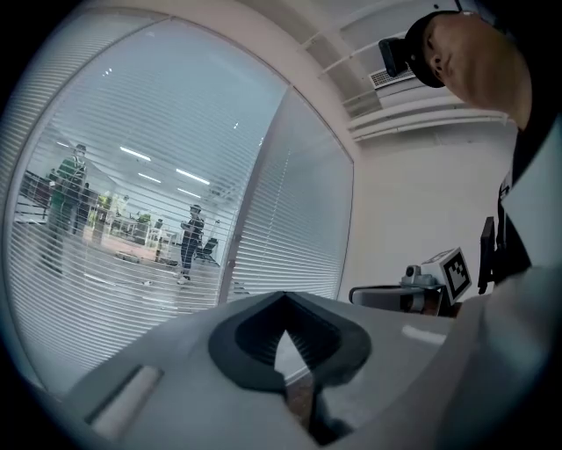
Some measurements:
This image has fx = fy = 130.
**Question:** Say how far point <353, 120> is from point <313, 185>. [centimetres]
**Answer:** 147.5 centimetres

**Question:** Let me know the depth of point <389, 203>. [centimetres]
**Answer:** 118.6 centimetres

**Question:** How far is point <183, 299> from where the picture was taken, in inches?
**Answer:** 15.3 inches

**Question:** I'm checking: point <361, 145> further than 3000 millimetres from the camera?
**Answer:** Nope

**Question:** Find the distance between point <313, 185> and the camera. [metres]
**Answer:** 0.903 metres

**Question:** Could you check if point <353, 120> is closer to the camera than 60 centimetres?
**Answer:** Nope

